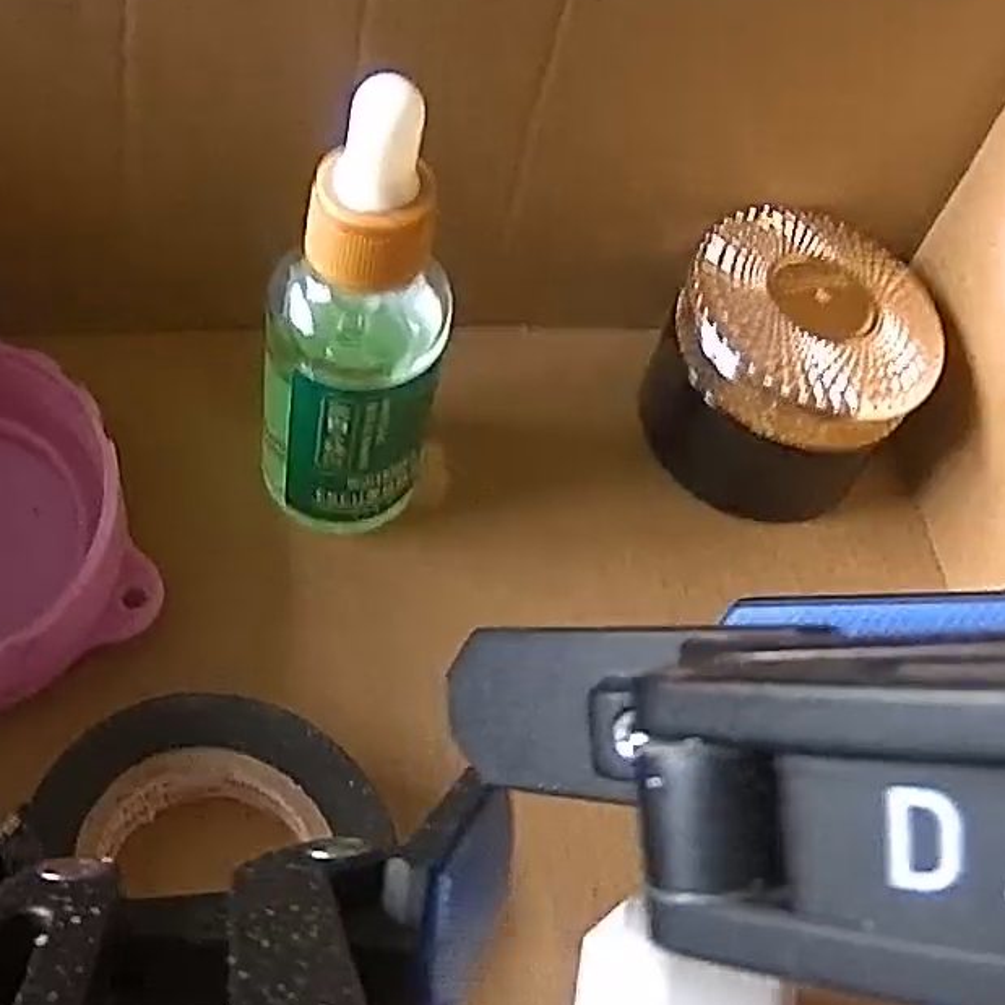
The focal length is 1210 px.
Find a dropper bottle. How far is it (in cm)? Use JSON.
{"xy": [354, 332], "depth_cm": 19.7}
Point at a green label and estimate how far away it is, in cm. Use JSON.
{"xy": [354, 440], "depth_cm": 21.5}
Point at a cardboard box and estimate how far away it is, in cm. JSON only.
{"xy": [47, 119], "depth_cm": 19.7}
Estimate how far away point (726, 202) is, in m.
0.262
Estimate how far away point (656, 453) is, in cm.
27.5
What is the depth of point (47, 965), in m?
0.076
